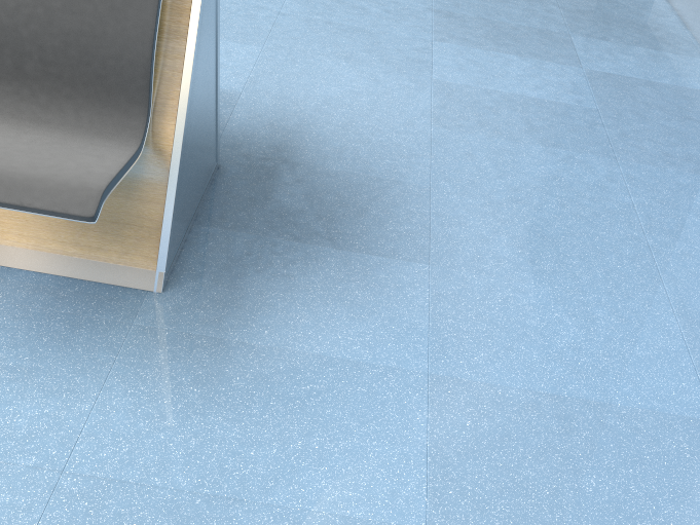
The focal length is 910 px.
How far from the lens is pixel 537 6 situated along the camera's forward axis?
507cm

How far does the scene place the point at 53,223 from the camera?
234 cm

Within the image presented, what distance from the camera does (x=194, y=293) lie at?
2397 mm

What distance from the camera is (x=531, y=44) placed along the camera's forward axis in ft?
14.8

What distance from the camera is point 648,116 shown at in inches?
155

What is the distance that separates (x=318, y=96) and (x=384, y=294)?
1.30 meters

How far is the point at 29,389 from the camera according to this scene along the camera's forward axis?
6.63ft

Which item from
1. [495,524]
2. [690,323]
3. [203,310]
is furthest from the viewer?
[690,323]

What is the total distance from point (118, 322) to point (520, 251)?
4.10 feet

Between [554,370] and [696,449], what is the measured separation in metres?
0.39

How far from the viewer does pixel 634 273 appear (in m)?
2.82

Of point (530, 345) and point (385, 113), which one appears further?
point (385, 113)

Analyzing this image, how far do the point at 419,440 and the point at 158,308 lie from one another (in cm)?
74

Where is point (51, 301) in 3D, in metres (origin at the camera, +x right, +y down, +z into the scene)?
(-0.74, 0.10, 2.28)

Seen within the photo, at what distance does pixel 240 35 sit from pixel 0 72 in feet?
6.16

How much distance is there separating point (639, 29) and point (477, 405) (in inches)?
139

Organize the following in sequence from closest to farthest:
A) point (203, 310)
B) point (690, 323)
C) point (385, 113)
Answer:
point (203, 310) < point (690, 323) < point (385, 113)

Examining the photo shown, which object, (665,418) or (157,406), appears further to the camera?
(665,418)

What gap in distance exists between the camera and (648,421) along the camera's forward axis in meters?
2.24

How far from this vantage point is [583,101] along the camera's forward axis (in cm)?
397

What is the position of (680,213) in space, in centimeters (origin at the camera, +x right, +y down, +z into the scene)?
(118, -18, 321)

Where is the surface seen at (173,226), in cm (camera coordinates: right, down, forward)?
(-46, -9, 239)

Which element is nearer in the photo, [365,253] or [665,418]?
[665,418]
